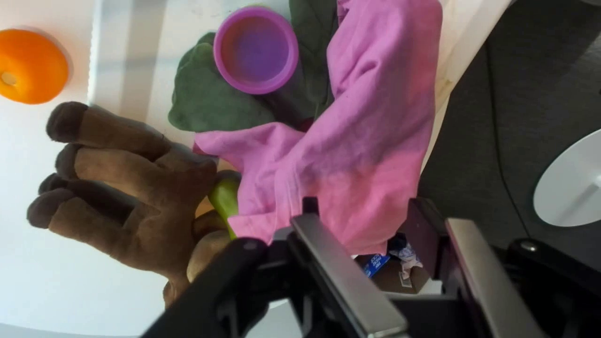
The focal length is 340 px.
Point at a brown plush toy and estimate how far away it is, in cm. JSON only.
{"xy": [146, 188], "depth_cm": 26.1}
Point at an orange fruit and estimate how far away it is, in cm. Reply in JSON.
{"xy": [33, 66], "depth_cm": 35.5}
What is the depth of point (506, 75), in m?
1.20
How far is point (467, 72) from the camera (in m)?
1.18
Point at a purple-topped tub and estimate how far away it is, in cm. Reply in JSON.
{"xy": [256, 49], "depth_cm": 21.2}
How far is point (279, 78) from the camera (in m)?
0.22
